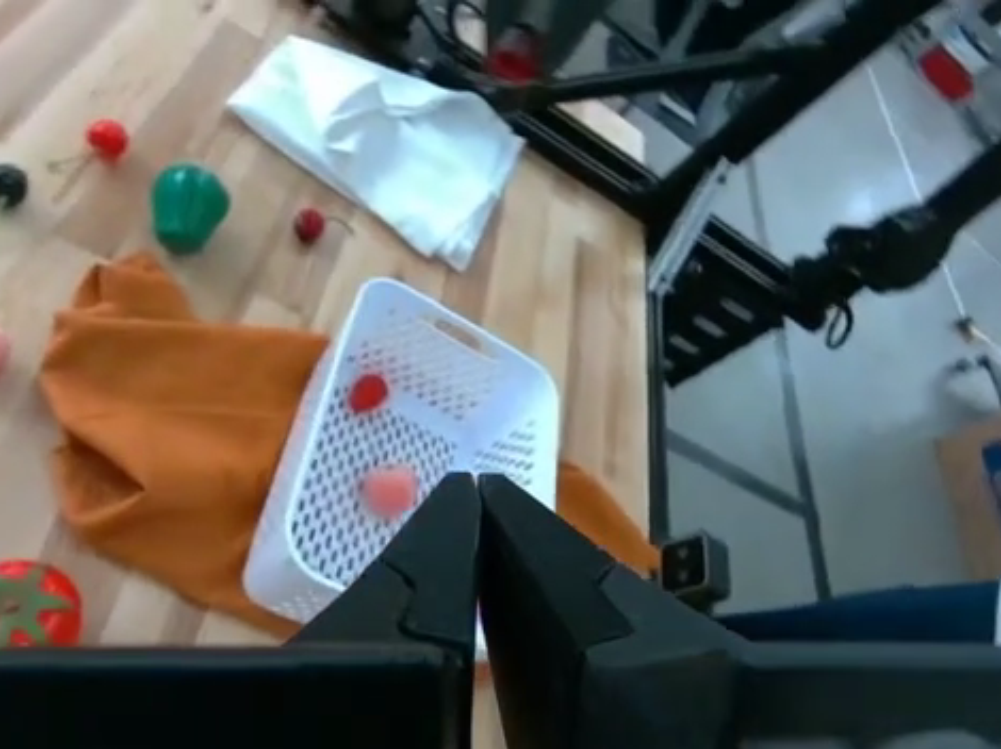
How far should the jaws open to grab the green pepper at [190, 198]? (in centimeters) 4.7 centimeters wide.
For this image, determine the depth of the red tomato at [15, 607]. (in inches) Depth: 11.1 inches.
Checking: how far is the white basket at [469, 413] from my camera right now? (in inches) Maybe 19.3 inches.
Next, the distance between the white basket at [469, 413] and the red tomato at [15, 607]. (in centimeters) Straight line: 29.8 centimeters.
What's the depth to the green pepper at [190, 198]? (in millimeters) Maybe 436 millimeters.
